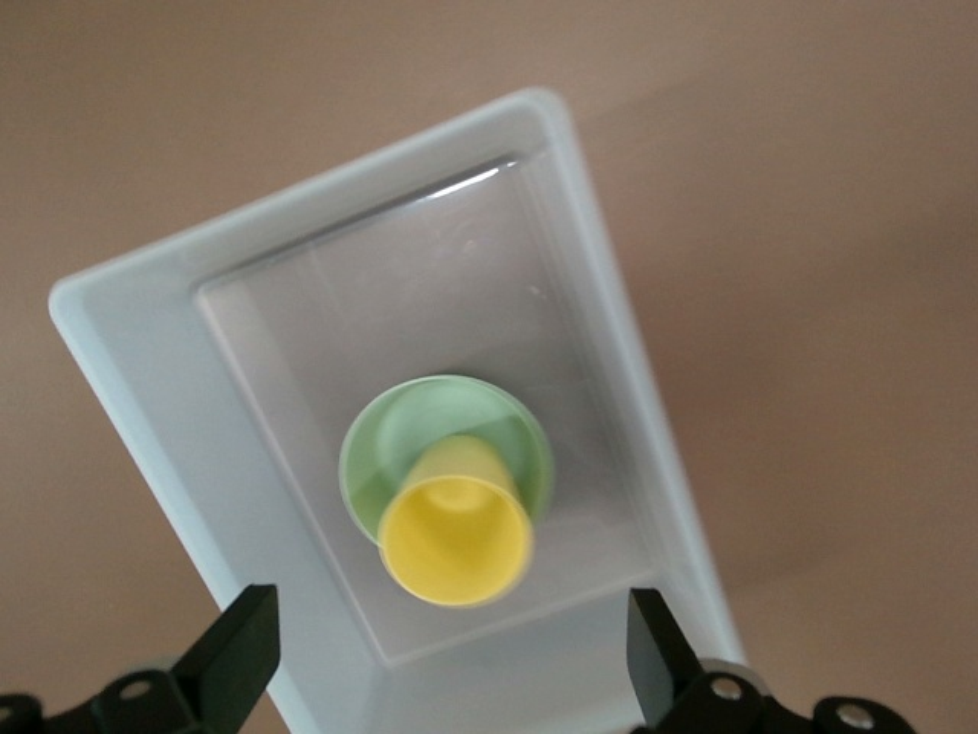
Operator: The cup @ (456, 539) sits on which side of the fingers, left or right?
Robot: I'm going with left.
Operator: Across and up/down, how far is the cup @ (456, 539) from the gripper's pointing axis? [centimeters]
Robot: It's 1.2cm to the left and 5.1cm down in the gripper's frame.
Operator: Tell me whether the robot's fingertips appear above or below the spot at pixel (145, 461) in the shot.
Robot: The robot's fingertips appear below the spot at pixel (145, 461) in the shot.
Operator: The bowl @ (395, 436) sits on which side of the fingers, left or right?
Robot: I'm going with left.
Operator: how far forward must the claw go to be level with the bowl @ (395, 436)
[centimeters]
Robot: It's 22.0cm.
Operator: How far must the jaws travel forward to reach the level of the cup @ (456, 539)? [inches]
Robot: I'd say 7.1in.
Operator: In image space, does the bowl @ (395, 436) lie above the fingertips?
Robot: Yes.
